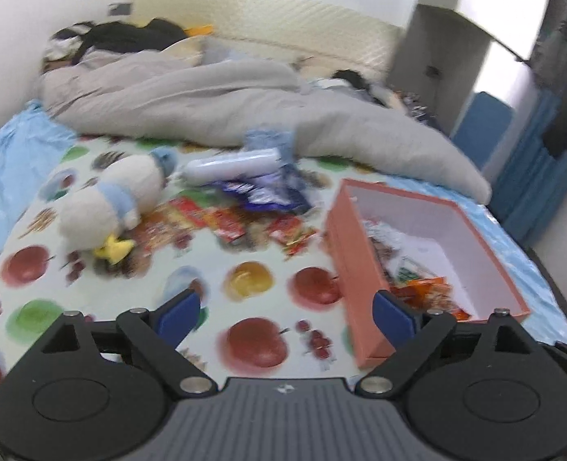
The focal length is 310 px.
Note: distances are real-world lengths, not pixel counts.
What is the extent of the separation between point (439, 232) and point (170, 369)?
75.7 centimetres

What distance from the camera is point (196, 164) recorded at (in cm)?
62.4

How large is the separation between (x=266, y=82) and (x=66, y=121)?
0.650m

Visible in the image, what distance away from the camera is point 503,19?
120.3cm

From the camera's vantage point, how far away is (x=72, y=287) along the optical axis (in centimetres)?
38.5

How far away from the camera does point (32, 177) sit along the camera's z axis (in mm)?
530

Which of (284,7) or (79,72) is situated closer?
(79,72)

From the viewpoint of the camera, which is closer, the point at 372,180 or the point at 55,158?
the point at 55,158

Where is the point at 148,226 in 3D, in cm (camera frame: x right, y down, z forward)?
(-24.6, -0.6, 52.1)

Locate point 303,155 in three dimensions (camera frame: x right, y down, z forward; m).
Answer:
(0.058, -0.219, 0.881)

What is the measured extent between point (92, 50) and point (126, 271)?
129.2cm

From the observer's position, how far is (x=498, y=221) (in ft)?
7.075

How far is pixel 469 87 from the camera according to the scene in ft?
5.300

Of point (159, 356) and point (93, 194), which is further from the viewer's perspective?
point (93, 194)

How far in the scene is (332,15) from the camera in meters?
1.626

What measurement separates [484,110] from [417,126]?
929mm

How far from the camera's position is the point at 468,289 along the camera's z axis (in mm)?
575

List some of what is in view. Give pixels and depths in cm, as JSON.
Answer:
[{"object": "blue scarf", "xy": [119, 198], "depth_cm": 43.2}]
